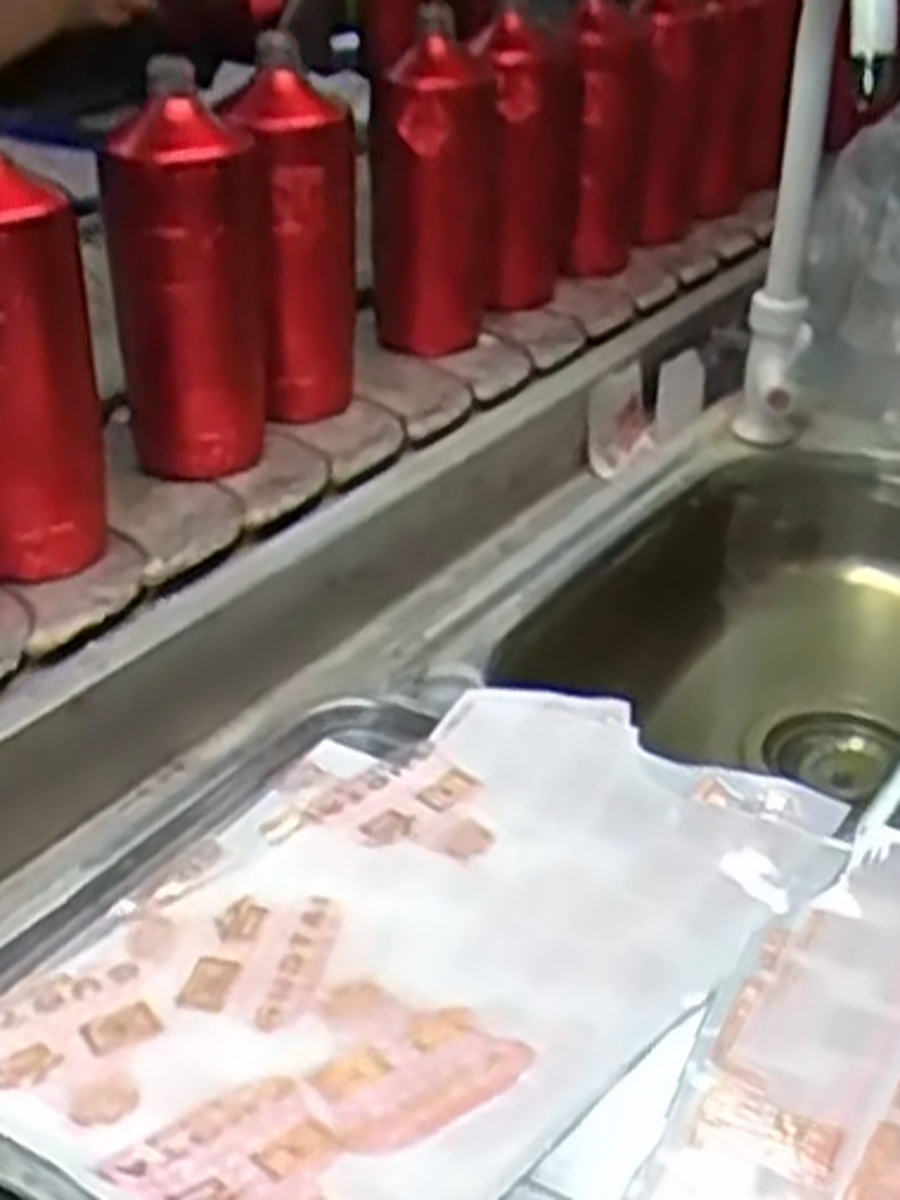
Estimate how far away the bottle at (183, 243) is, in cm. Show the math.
Edge pixels: (166, 56), (201, 482)
Physical size ≈ 23.1 cm
Size in pixels = sqrt((201 - 166)^2 + (482 - 56)^2) = 427 px
Focal length ≈ 1480 px
Depth = focal length * physical size / size in pixels = 1480 * 23.1 / 427 = 80.1 cm
